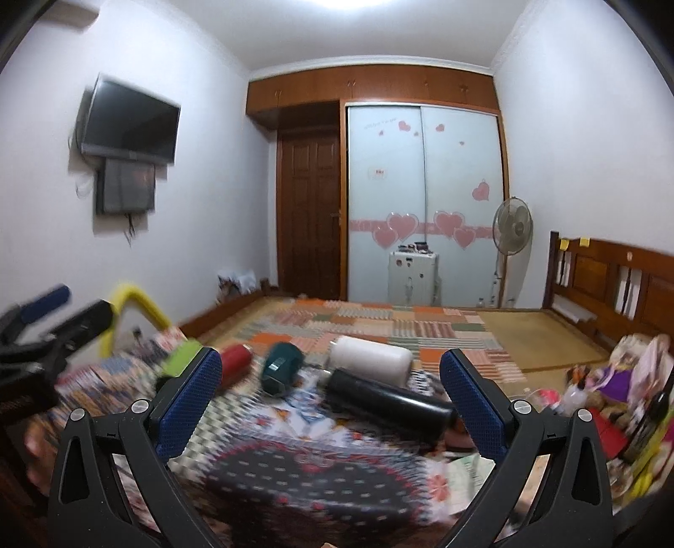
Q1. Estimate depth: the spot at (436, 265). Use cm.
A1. I'd estimate 188.7 cm.

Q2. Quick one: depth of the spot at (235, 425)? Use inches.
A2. 12.6 in from the camera.

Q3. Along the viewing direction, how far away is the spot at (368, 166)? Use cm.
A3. Roughly 215.9 cm.

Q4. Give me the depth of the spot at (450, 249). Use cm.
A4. Depth: 212.5 cm.

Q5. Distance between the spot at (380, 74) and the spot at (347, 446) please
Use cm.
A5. approx 273.2 cm

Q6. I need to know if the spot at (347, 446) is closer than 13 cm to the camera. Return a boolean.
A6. false

